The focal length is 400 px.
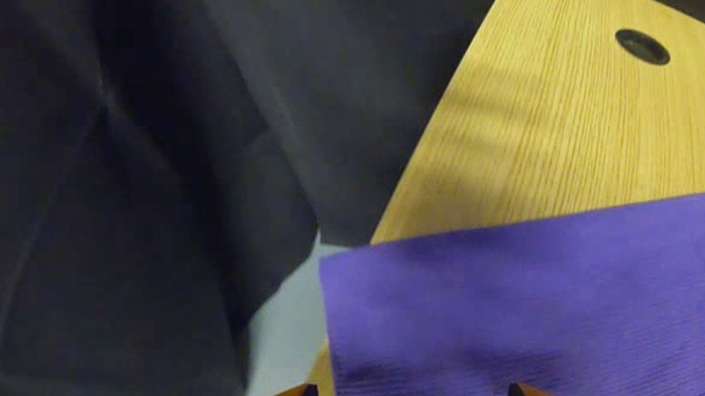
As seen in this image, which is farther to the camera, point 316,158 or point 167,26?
point 316,158

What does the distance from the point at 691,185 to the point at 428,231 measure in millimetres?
188

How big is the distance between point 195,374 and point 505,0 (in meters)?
0.80

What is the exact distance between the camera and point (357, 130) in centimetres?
70.5

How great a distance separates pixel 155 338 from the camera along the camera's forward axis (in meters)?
0.53

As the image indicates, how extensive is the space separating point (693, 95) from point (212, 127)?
0.70m

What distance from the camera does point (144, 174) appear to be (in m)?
0.54

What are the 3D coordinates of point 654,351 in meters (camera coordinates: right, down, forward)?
(0.153, 0.086, 0.138)

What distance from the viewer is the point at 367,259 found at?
18.9 centimetres

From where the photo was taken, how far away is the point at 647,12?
276 mm

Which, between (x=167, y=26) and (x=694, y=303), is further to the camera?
(x=167, y=26)

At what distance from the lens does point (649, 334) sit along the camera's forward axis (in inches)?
5.64

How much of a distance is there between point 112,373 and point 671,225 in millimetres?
667

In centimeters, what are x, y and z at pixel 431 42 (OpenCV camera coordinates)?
(11.0, -26.7, 53.1)

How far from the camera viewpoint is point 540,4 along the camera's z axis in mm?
294

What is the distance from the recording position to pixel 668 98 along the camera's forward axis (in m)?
0.22

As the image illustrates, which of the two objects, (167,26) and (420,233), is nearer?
(420,233)
